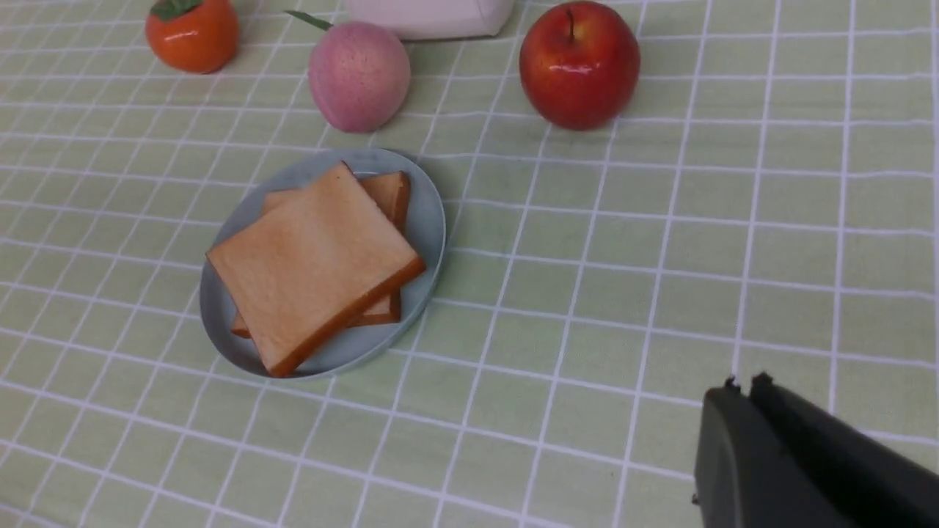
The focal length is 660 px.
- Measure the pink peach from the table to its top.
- 0.077 m
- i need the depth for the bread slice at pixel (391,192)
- 0.478 m
